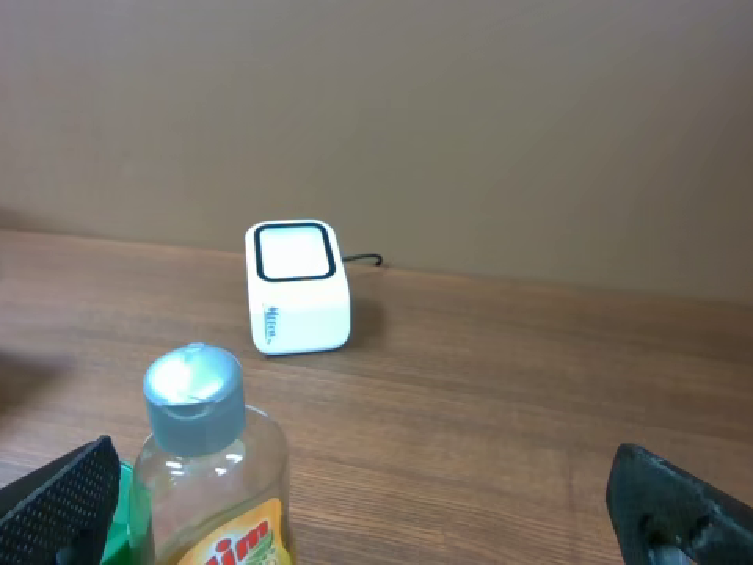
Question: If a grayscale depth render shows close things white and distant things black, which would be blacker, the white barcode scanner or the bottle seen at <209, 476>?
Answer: the white barcode scanner

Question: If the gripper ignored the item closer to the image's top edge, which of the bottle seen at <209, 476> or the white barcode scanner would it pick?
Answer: the bottle

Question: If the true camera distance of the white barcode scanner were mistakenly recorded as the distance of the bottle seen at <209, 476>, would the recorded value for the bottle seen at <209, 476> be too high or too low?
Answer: too high

